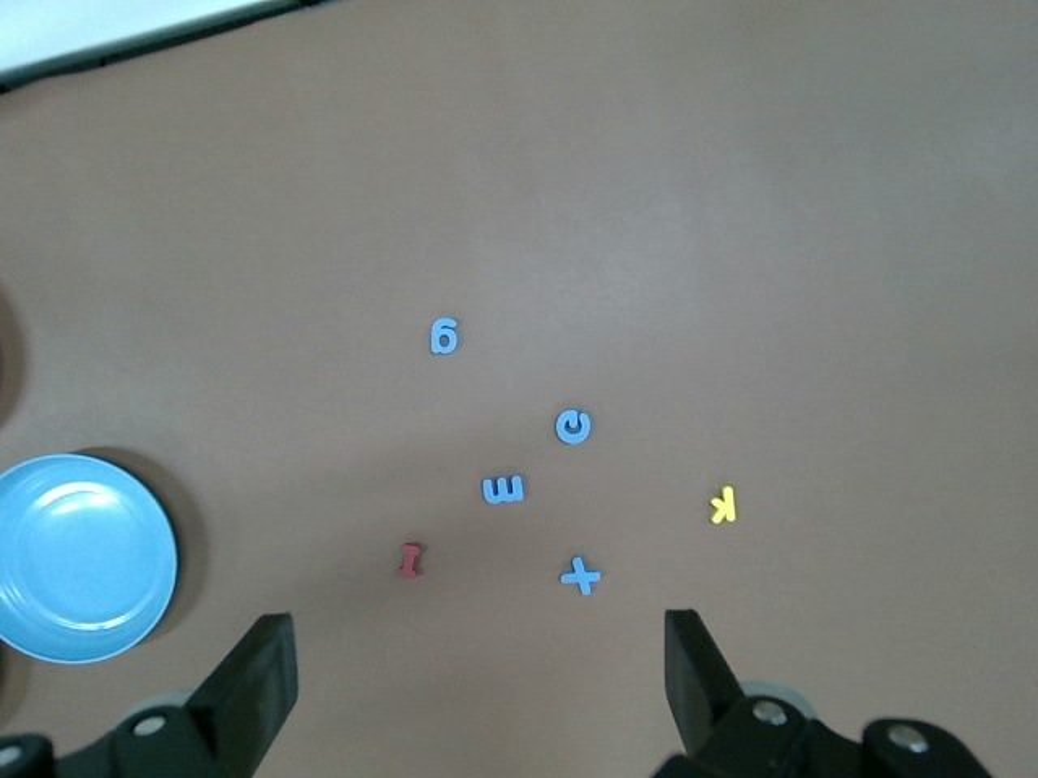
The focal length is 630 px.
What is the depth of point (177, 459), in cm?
58.9
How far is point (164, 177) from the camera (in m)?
0.571
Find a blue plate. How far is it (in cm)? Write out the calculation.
Location: (88, 547)
Edges: (88, 457), (88, 662)
Apparent span = 662 - 457 = 205 px
Real span: about 19.2 cm
Depth = focal length * real span / apparent span = 630 * 19.2 / 205 = 59.0 cm
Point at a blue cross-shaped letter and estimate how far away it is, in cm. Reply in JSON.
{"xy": [581, 576], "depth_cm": 58.9}
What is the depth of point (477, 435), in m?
0.585
